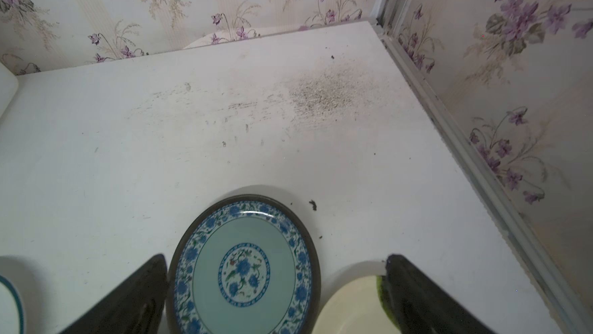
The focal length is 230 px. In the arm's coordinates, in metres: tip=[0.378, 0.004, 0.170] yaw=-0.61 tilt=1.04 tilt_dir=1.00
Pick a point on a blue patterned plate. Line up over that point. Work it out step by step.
Blue patterned plate: at (245, 268)
Going straight down, the gripper lands at: (283, 281)
Gap right in the picture ≈ -0.040 m
Gap up in the picture ≈ 0.011 m
Picture right, in the arm's axes = (cos(yaw), sin(yaw)) = (cos(-0.61), sin(-0.61)) = (0.820, -0.573)
Picture up, in the arm's axes = (-sin(yaw), cos(yaw)) = (0.573, 0.820)
Move = gap right * picture right + gap up * picture up = -0.040 * (0.820, -0.573) + 0.011 * (0.573, 0.820) = (-0.026, 0.032) m
Goal = tip + move = (0.378, 0.004) + (-0.026, 0.032) = (0.352, 0.036) m
Length of the move = sqrt((-0.026)^2 + 0.032^2) = 0.041 m
Lined up already (within 0.02 m)? 0.041 >= 0.02, so no
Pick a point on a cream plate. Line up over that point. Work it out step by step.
Cream plate: at (350, 314)
Going straight down, the gripper lands at: (283, 281)
Gap right in the picture ≈ 0.063 m
Gap up in the picture ≈ -0.026 m
Picture right, in the arm's axes = (cos(yaw), sin(yaw)) = (cos(-0.61), sin(-0.61)) = (0.820, -0.573)
Picture up, in the arm's axes = (-sin(yaw), cos(yaw)) = (0.573, 0.820)
Move = gap right * picture right + gap up * picture up = 0.063 * (0.820, -0.573) + (-0.026) * (0.573, 0.820) = (0.037, -0.057) m
Goal = tip + move = (0.378, 0.004) + (0.037, -0.057) = (0.415, -0.053) m
Length of the move = sqrt(0.037^2 + (-0.057)^2) = 0.068 m
Lined up already (within 0.02 m)? 0.068 >= 0.02, so no
